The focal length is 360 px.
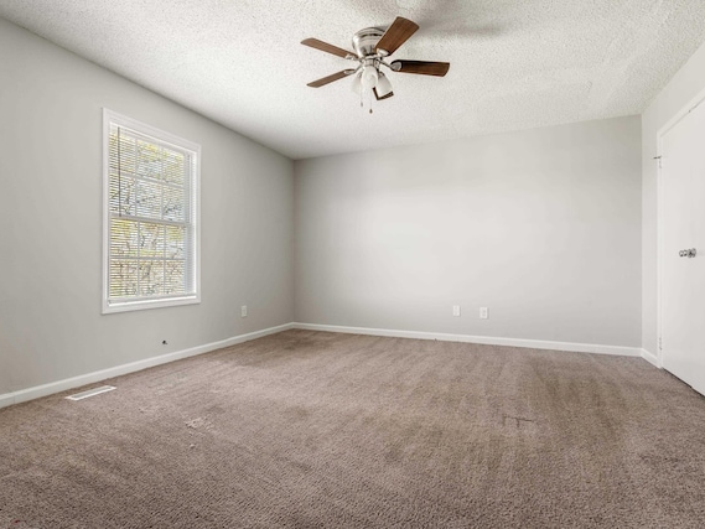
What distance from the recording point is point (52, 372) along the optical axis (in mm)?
2605

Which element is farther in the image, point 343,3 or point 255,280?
point 255,280

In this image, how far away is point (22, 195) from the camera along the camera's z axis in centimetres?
246

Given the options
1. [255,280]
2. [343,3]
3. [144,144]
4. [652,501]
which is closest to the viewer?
[652,501]

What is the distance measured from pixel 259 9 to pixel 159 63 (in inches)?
44.8

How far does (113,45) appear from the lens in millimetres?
2595

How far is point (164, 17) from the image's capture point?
7.47 ft

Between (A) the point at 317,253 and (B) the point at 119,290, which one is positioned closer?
(B) the point at 119,290

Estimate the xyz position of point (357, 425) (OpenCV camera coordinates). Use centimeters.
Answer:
(3, 94, 208)

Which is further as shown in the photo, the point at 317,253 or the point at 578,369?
the point at 317,253

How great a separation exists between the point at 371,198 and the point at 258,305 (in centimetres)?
211

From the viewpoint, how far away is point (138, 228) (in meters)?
3.26

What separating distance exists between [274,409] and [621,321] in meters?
3.69

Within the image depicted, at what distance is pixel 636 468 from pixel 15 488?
2673 mm

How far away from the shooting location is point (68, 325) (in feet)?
8.86

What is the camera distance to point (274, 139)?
15.0ft

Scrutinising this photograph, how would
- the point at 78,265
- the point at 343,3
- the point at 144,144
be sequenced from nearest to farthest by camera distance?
the point at 343,3 → the point at 78,265 → the point at 144,144

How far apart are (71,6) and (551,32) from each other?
3.10 meters

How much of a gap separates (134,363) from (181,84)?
250 cm

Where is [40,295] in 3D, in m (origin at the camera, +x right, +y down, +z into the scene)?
(-2.22, 0.22, 2.54)

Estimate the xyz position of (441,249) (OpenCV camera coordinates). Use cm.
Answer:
(114, -19, 456)

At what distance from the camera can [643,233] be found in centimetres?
367

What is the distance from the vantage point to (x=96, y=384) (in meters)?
2.79
